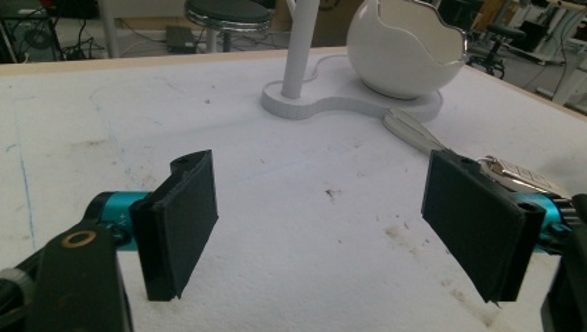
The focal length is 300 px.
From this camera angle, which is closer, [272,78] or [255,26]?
[272,78]

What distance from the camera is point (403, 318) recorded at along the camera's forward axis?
0.158 meters

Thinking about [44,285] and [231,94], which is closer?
[44,285]

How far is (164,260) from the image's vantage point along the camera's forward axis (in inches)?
2.81

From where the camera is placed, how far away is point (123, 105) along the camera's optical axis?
0.264 m

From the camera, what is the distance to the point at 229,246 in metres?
0.173

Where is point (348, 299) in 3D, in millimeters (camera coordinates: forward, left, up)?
(161, -29, -72)

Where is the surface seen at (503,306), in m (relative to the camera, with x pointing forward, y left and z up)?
(0.176, -0.123, -0.083)

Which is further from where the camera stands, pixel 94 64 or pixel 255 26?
pixel 255 26

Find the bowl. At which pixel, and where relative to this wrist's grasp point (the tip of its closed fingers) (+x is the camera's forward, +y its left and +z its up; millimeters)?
[404, 47], offset (179, -99, 123)

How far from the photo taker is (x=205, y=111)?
0.283m

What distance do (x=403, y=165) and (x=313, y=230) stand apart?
124 millimetres

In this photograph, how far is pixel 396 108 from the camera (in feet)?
1.084

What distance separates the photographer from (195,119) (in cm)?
26.9

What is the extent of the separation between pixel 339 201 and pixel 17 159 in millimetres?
217

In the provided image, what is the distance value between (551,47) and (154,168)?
475.0 centimetres

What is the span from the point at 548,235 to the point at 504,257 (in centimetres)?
1.3

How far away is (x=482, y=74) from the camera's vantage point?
576 mm
